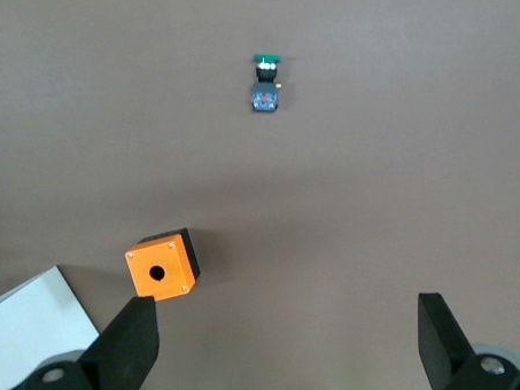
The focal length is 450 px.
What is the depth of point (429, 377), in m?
0.138
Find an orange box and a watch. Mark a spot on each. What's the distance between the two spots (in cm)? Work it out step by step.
Orange box: at (163, 265), depth ≈ 61.0 cm
Watch: at (265, 84), depth ≈ 62.2 cm
Offset in the image plane ≈ 28.7 cm
Depth offset = 62.2 - 61.0 = 1.2 cm
Straight-line distance = √(offset in the image plane² + depth offset²) = √(28.7² + 1.2²) = 28.7 cm
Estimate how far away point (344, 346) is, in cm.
69.0
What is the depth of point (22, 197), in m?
0.666
